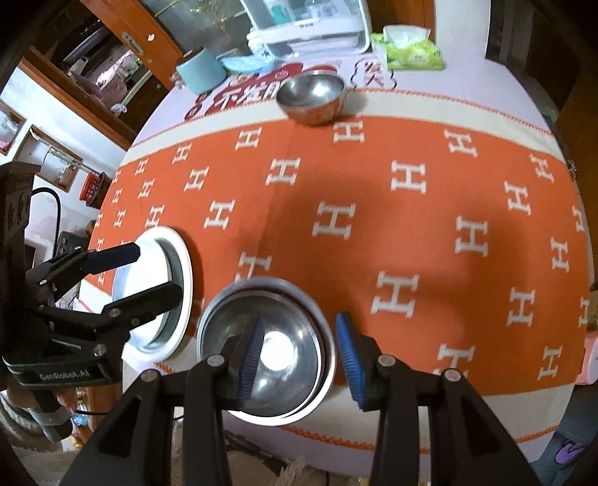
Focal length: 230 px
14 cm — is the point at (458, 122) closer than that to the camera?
No
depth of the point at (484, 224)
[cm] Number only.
20.9
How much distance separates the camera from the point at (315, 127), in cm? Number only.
31.8
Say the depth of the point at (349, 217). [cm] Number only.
26.4
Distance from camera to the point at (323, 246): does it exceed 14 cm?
Yes
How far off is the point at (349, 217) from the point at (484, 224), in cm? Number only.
17.6
